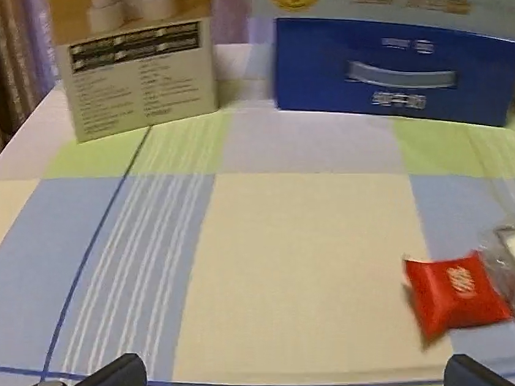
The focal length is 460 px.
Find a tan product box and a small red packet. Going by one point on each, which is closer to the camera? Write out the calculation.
Tan product box: at (132, 21), depth ≈ 30.7 cm
Small red packet: at (457, 291), depth ≈ 22.9 cm
Comparison: 22.9 < 30.7
Closer: small red packet
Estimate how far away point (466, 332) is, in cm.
23.7
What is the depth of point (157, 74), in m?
0.348
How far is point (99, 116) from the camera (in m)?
0.350
